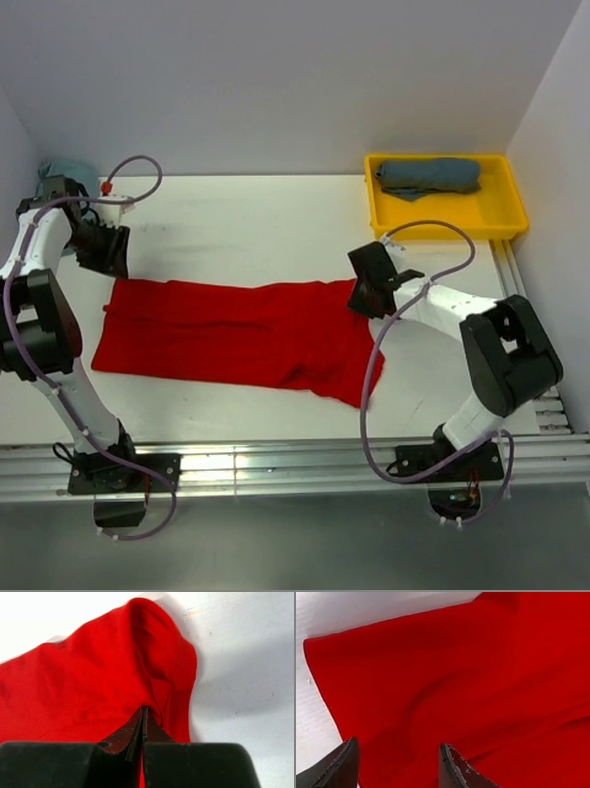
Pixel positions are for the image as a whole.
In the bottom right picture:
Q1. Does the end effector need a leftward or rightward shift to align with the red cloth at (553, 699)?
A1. Hmm, right.

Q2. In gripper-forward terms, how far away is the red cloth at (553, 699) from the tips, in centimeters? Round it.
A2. I'd say 8 cm.

